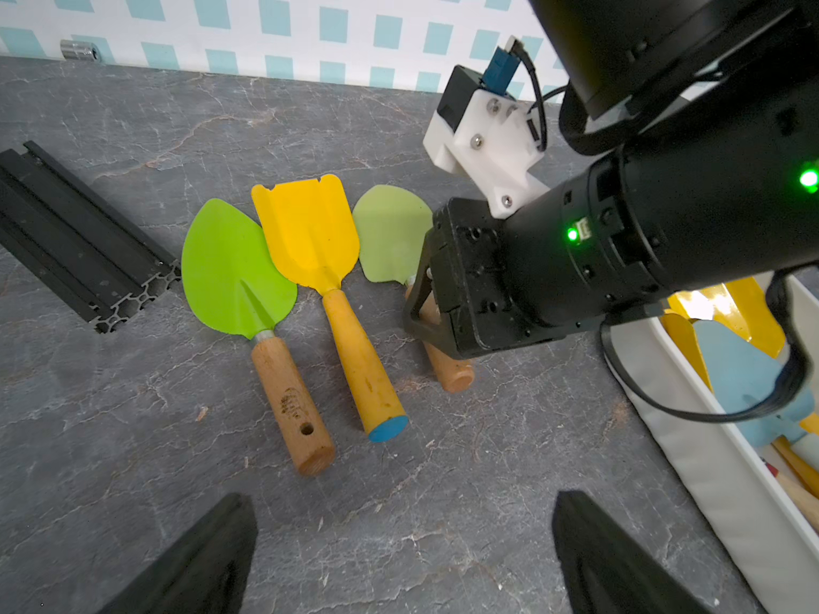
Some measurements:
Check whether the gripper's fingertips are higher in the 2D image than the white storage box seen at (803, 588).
Yes.
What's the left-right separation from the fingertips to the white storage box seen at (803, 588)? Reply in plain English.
Taken left-right from the claw, the white storage box is located 220 mm right.
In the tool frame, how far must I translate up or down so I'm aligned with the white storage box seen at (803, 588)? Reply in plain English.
The up/down offset of the white storage box seen at (803, 588) from the tool axis, in the end effector's frame, is 127 mm down.
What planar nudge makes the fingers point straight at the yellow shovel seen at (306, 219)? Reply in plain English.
To aim the arm at the yellow shovel, jog it 73 mm left and 19 mm up.
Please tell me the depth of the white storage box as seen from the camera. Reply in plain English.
The distance from the camera to the white storage box comes out to 196 mm.
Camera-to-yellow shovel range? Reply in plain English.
The estimated depth of the yellow shovel from the camera is 285 mm.
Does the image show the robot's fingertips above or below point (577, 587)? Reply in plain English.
In the image, the robot's fingertips are above point (577, 587).
